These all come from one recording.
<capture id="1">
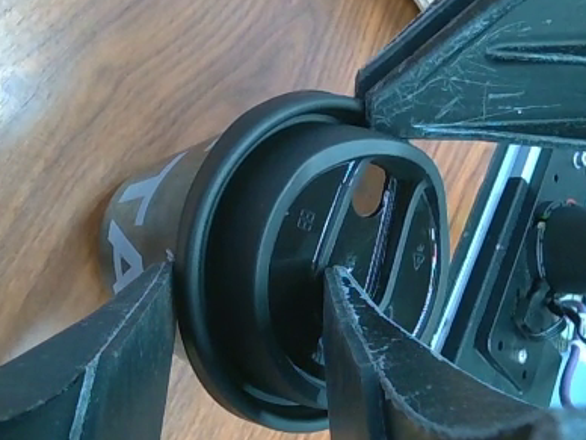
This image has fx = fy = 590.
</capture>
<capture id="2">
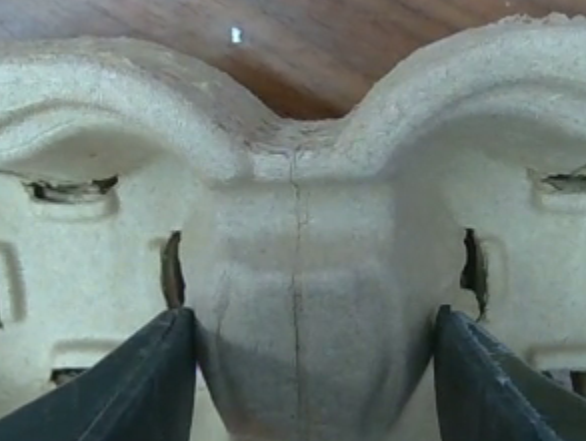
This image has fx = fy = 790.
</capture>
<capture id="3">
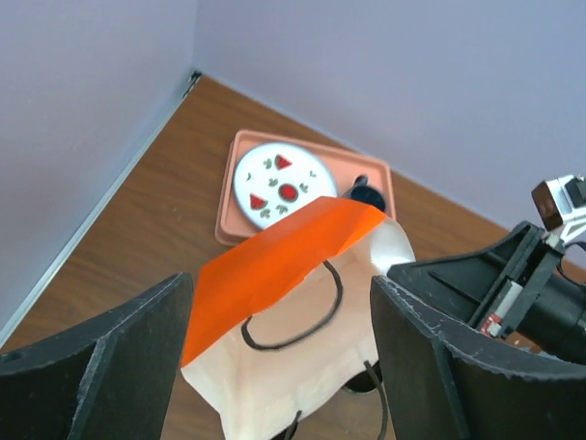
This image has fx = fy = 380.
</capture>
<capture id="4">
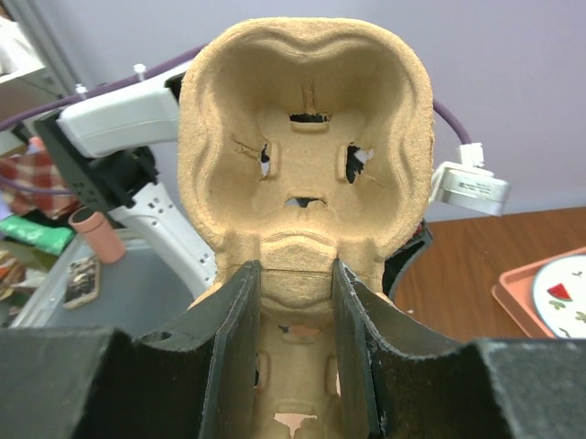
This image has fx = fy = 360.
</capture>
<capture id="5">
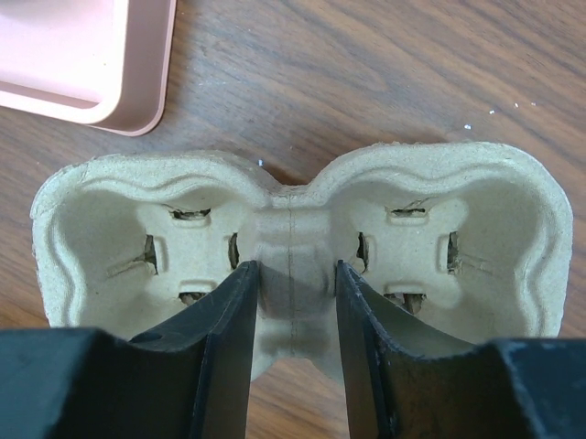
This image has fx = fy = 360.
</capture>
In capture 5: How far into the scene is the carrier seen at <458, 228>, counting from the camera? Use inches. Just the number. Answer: 6.9
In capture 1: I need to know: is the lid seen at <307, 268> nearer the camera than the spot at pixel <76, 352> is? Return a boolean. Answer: false
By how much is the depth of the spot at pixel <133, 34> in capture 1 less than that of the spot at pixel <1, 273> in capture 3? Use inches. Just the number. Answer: 10.5
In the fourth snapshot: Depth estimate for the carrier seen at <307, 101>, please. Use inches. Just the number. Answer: 6.9
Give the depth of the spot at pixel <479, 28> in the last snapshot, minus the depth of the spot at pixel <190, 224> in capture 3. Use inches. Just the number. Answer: -18.9
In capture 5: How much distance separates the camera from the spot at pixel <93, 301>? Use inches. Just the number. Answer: 6.2
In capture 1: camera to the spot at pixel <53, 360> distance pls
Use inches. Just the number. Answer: 3.4
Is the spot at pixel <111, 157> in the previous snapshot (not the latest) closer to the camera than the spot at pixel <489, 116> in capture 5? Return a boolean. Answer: false
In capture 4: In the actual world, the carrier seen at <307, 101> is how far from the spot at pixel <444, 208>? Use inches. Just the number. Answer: 27.4
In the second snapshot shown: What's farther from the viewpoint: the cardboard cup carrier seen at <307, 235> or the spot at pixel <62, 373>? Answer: spot at pixel <62, 373>
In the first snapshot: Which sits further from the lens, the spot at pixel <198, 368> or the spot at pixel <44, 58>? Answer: spot at pixel <44, 58>
